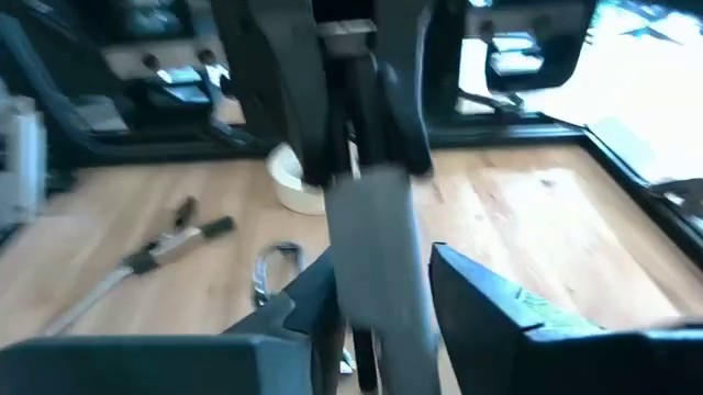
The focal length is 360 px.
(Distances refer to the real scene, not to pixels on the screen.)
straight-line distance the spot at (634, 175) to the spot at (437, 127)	259 millimetres
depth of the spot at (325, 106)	71 millimetres
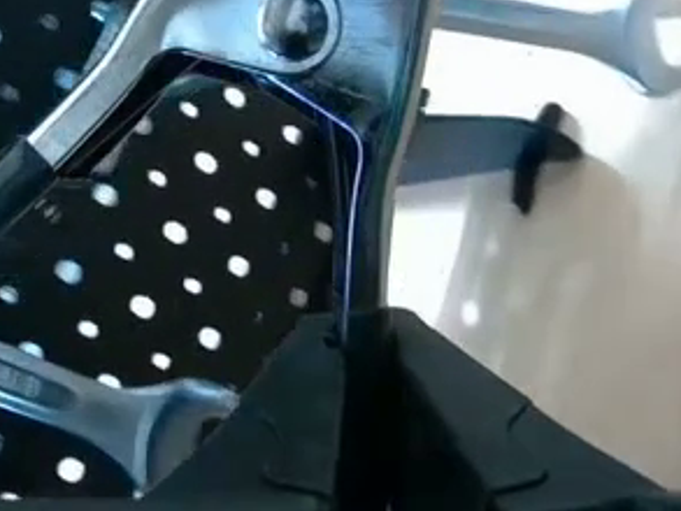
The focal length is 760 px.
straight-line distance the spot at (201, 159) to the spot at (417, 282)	89 millimetres
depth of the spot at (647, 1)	205 millimetres
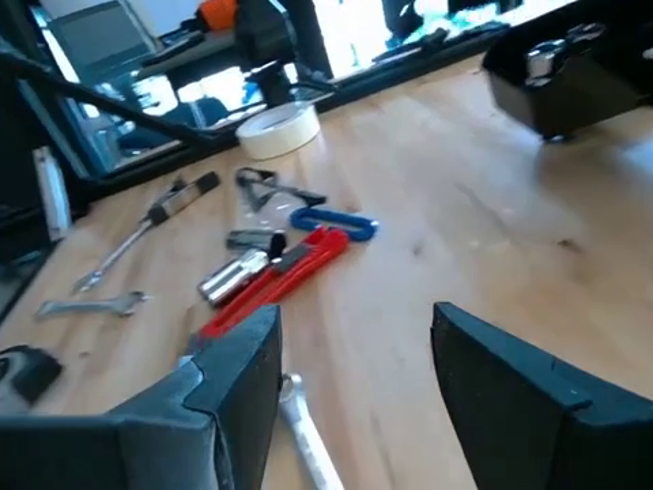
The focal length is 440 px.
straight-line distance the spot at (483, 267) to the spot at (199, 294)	240 millimetres
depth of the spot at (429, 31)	752 millimetres
